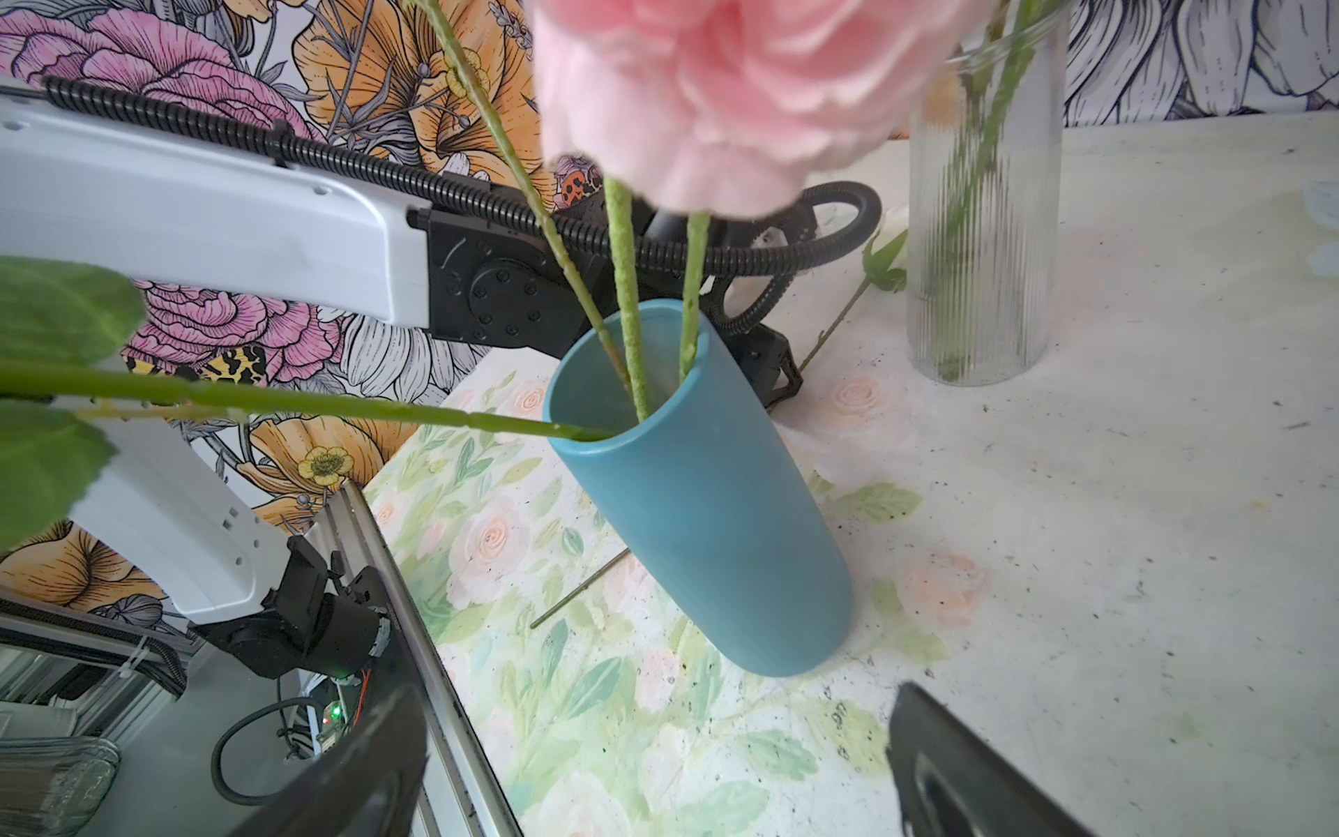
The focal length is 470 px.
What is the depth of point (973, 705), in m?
0.244
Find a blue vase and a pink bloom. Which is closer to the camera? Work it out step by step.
Blue vase: at (694, 483), depth ≈ 16.5 cm
Pink bloom: at (713, 97), depth ≈ 5.4 cm
Compare the depths: 5.4 < 16.5
Answer: pink bloom
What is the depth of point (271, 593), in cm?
35.4
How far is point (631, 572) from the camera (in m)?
0.385
